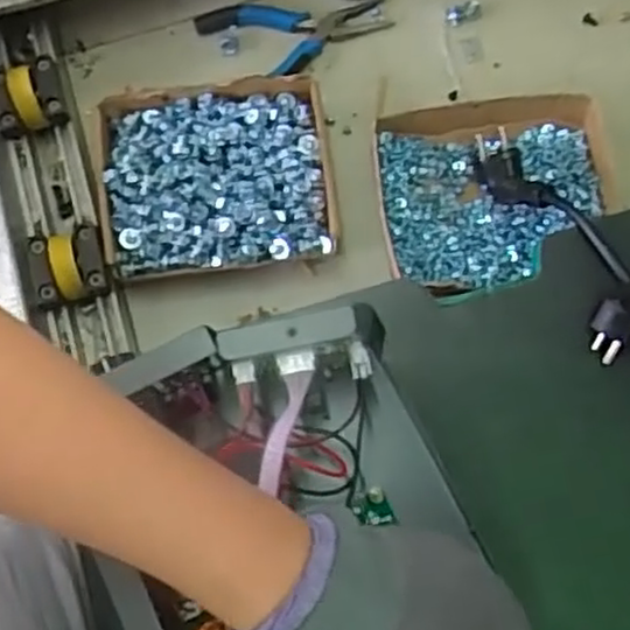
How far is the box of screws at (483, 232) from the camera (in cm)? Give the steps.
Edges: (379, 197), (606, 197)
Real span: about 17.5 cm
Span in the image = 606 - 379 = 227 px
Focal length: about 850 px
Distance from the camera = focal length * real span / span in the image = 850 * 17.5 / 227 = 65.5 cm
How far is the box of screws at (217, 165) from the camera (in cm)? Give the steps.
Edges: (96, 178), (333, 178)
Real span: about 18.3 cm
Span in the image = 333 - 96 = 237 px
Distance from the camera = focal length * real span / span in the image = 850 * 18.3 / 237 = 65.6 cm
